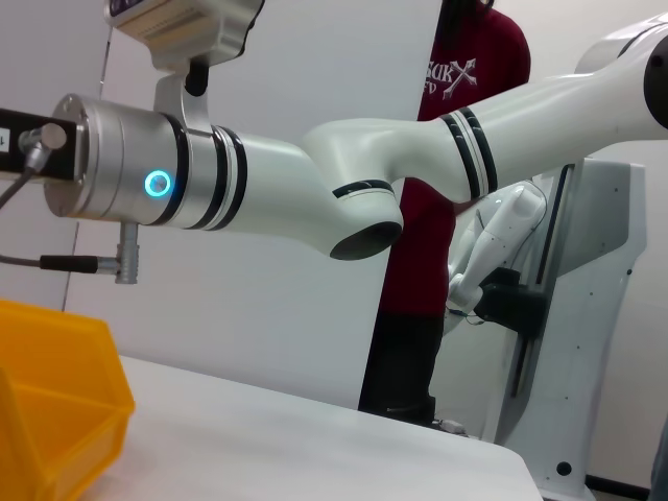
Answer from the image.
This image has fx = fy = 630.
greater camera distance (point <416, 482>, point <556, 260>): Point <556, 260>
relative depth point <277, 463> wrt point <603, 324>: -1349 millimetres
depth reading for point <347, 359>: 819 millimetres
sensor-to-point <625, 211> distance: 1906 millimetres
